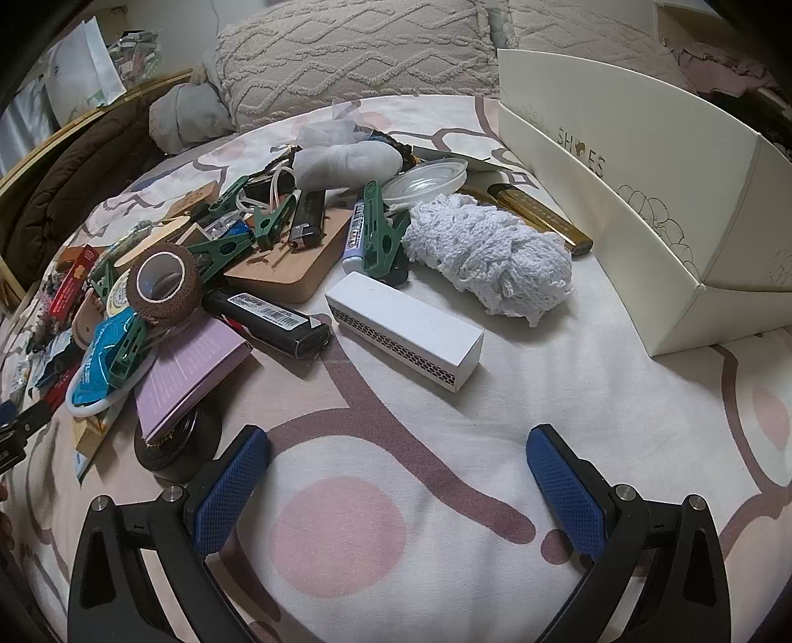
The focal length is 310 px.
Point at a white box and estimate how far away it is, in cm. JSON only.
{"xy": [438, 344], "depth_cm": 10.3}
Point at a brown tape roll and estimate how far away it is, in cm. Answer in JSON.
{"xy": [163, 284], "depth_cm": 12.3}
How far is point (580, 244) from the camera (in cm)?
14.5
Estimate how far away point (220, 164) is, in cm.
33.4
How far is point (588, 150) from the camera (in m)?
0.132
